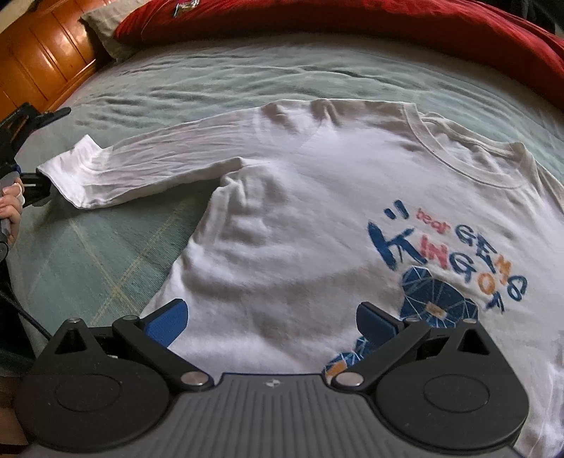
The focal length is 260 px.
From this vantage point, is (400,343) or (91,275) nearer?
(400,343)

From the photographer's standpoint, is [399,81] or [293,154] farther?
[399,81]

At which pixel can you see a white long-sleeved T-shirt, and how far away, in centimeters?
[317,218], 20.2 centimeters

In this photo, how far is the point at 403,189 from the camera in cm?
19.7

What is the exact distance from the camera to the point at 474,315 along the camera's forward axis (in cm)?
14.1

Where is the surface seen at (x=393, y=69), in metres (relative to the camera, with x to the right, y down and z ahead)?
(0.186, -0.267, 0.309)

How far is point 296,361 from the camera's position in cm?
15.9

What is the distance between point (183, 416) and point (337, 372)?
13.1 centimetres

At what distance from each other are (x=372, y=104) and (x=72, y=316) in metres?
0.412

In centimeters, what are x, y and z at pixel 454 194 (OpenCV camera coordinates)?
(15.6, -4.1, 18.4)

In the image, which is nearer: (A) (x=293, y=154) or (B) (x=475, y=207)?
(B) (x=475, y=207)

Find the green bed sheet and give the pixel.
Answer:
(211, 77)

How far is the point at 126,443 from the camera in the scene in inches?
1.26

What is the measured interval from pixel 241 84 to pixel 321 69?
4.99 inches

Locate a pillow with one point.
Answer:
[102, 31]

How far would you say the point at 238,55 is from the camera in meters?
0.435

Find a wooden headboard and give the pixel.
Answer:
(42,56)

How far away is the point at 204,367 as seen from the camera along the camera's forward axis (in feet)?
0.556

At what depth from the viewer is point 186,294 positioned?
0.201 meters

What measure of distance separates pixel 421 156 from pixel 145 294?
28.2cm

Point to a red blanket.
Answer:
(352,21)

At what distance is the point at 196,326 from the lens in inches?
7.37
